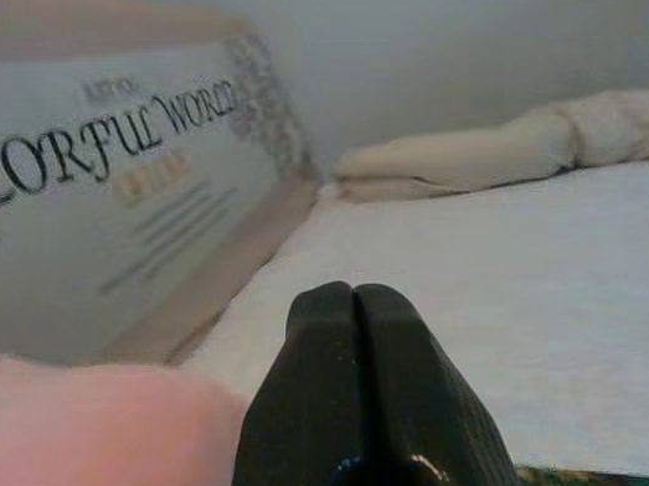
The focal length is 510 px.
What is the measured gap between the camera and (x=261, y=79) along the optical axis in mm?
1201

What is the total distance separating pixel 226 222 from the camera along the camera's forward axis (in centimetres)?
90.4

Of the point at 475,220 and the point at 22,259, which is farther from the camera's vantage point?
the point at 475,220

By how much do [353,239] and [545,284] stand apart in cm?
37.4

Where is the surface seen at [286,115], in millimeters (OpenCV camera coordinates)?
(-98, -321, 1290)

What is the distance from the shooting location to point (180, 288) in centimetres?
74.0

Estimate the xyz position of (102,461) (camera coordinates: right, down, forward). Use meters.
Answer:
(-0.127, 0.125, 0.286)

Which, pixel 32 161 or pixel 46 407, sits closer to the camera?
pixel 46 407

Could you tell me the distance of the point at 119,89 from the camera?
717mm

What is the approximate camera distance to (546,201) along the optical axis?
2.978 ft

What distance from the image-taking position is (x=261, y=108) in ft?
3.797

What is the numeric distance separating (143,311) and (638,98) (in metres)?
0.993

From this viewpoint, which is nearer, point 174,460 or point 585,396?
point 174,460

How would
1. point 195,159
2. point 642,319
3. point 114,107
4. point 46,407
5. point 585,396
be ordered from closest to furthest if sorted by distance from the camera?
point 46,407 < point 585,396 < point 642,319 < point 114,107 < point 195,159

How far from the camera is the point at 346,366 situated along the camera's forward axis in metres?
0.067

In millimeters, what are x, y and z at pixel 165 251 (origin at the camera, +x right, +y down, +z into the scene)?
(-228, 12, 724)

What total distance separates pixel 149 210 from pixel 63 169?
0.145 meters

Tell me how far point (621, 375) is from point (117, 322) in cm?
54.1

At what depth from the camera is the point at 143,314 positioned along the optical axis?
65.6 cm

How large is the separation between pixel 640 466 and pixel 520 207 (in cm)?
58.3

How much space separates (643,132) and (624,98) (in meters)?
0.082

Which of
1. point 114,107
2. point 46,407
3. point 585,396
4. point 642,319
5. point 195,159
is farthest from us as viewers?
point 195,159

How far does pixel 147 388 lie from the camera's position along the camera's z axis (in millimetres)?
349
